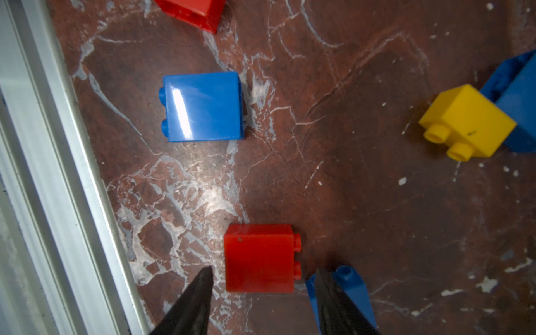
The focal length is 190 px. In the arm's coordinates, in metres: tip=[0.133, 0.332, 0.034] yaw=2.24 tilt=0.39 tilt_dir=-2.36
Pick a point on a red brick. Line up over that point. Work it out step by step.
Red brick: at (261, 255)
Where the gripper would land: (259, 264)
Error right in the image ≈ 0.002 m
Error up in the image ≈ 0.005 m
Image right, in the arm's axes = (cos(yaw), sin(yaw)) = (cos(2.24), sin(2.24)) = (-0.620, 0.784)
Image up, in the arm's axes = (-sin(yaw), cos(yaw)) = (-0.784, -0.620)
Move = error right × image right + error up × image up = 0.002 × (-0.620, 0.784) + 0.005 × (-0.784, -0.620) = (-0.005, -0.002) m
Goal = tip + move = (0.133, 0.332) + (-0.005, -0.002) = (0.128, 0.330) m
Distance to move = √((-0.005)² + (-0.002)²) = 0.005 m
Lined up before the move (within 0.02 m)? 0.005 < 0.02, so yes
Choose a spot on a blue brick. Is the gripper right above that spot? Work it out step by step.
Blue brick: at (352, 285)
Where the gripper would land: (259, 264)
Error right in the image ≈ 0.051 m
Error up in the image ≈ -0.011 m
Image right, in the arm's axes = (cos(yaw), sin(yaw)) = (cos(2.24), sin(2.24)) = (-0.620, 0.784)
Image up, in the arm's axes = (-sin(yaw), cos(yaw)) = (-0.784, -0.620)
Move = error right × image right + error up × image up = 0.051 × (-0.620, 0.784) + (-0.011) × (-0.784, -0.620) = (-0.023, 0.047) m
Goal = tip + move = (0.133, 0.332) + (-0.023, 0.047) = (0.110, 0.379) m
Distance to move = √((-0.023)² + 0.047²) = 0.052 m
Lined up (within 0.02 m)? 0.052 ≥ 0.02, so no
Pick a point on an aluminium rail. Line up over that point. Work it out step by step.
Aluminium rail: at (52, 162)
Where the gripper would land: (259, 264)
Error right in the image ≈ -0.130 m
Error up in the image ≈ 0.052 m
Image right, in the arm's axes = (cos(yaw), sin(yaw)) = (cos(2.24), sin(2.24)) = (-0.620, 0.784)
Image up, in the arm's axes = (-sin(yaw), cos(yaw)) = (-0.784, -0.620)
Move = error right × image right + error up × image up = -0.130 × (-0.620, 0.784) + 0.052 × (-0.784, -0.620) = (0.040, -0.134) m
Goal = tip + move = (0.133, 0.332) + (0.040, -0.134) = (0.173, 0.198) m
Distance to move = √(0.040² + (-0.134)²) = 0.140 m
Lined up before the move (within 0.02 m)? 0.140 ≥ 0.02, so no
